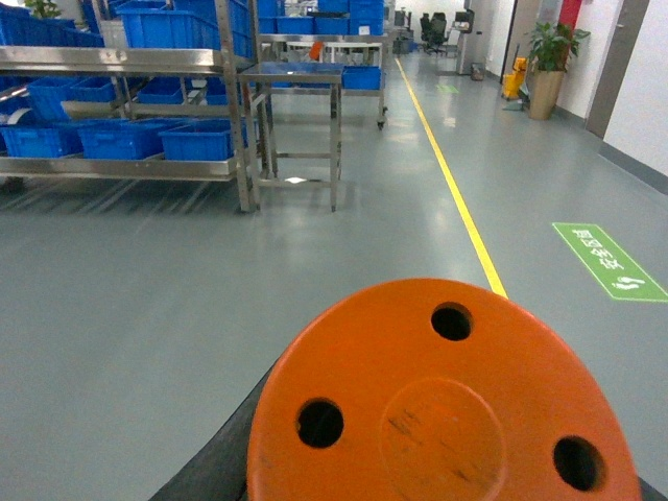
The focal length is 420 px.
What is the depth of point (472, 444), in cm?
7.3
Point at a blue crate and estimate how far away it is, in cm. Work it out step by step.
Location: (36, 141)
Edge pixels: (41, 125), (41, 157)
Size in the image = 157 - 125 = 32 px
Physical size: about 17.4 cm
Distance = focal length * physical size / size in the image = 420 * 17.4 / 32 = 228.4 cm
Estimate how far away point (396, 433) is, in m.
0.075
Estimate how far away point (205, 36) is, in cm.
209.1
